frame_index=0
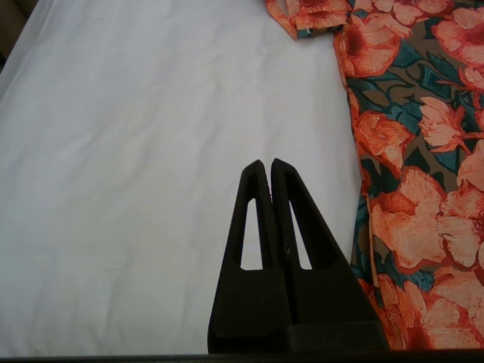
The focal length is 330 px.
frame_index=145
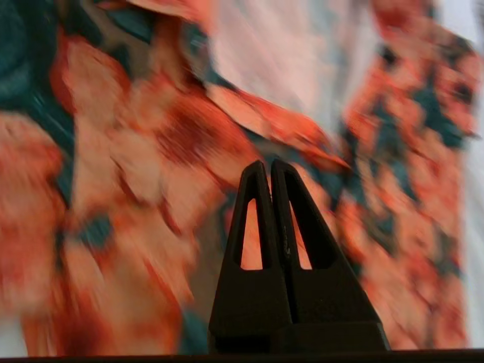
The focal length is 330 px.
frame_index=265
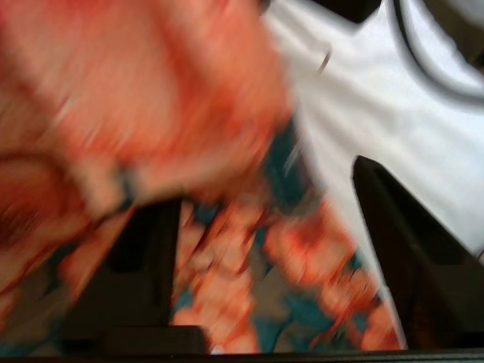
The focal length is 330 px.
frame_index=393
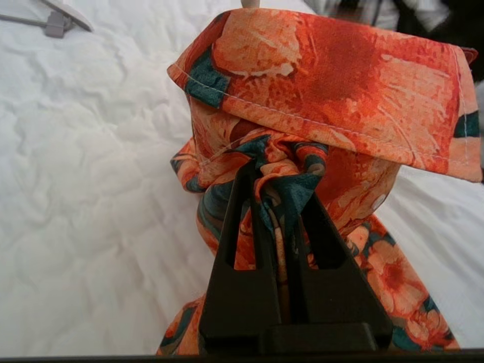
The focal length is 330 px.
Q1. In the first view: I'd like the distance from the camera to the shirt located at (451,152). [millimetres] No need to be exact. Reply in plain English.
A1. The shirt located at (451,152) appears at a camera distance of 322 millimetres.

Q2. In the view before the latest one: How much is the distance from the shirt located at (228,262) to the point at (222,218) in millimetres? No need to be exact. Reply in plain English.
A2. The actual distance between the shirt located at (228,262) and the point at (222,218) is close to 46 millimetres.

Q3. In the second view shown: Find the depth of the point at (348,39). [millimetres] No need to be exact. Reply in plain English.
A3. The camera sees the point at (348,39) at a depth of 348 millimetres.

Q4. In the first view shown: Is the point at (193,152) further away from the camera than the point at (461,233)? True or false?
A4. True

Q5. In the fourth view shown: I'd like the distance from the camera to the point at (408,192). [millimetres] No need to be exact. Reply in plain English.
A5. The point at (408,192) is at a depth of 565 millimetres.

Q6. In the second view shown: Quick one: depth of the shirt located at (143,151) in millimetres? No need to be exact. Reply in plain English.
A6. The depth of the shirt located at (143,151) is 212 millimetres.

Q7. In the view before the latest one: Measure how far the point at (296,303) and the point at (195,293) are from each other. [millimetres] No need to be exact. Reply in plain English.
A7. Measured in 3D, the distance from the point at (296,303) to the point at (195,293) is 109 millimetres.

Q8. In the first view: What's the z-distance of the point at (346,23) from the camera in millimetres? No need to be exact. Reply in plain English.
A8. Looking through the camera, the point at (346,23) is about 426 millimetres away.

